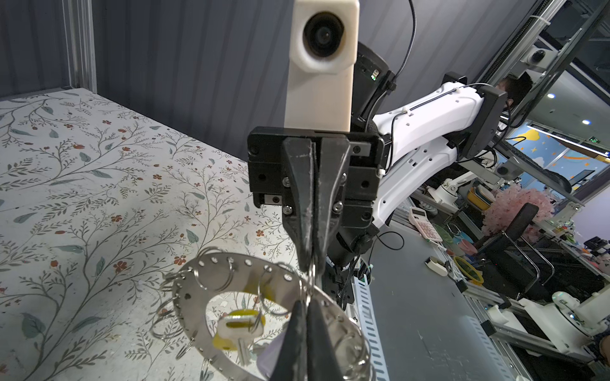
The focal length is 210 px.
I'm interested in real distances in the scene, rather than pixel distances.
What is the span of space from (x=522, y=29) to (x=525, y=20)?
1.6 cm

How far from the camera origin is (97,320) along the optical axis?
25.8cm

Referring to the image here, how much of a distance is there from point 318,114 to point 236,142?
1.958 ft

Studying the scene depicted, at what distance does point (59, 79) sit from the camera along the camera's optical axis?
1.831ft

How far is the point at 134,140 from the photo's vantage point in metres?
0.52

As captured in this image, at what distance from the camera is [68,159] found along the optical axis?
1.316 feet

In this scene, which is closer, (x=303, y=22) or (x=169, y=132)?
(x=303, y=22)

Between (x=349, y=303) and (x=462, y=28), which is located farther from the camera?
(x=462, y=28)

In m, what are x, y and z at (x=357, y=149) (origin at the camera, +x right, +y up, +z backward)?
(0.040, 0.029, -0.165)

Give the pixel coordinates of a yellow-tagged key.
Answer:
(239, 323)

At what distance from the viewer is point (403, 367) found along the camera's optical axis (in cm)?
39.2

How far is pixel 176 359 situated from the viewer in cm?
26.4

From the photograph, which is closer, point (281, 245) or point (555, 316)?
point (281, 245)

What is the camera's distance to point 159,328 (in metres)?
0.28

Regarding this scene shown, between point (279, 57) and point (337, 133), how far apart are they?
0.52 m

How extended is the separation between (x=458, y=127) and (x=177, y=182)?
1.826 ft

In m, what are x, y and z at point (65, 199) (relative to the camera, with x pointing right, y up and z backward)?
(-0.387, -0.014, -0.345)

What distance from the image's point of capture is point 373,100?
22.8 centimetres
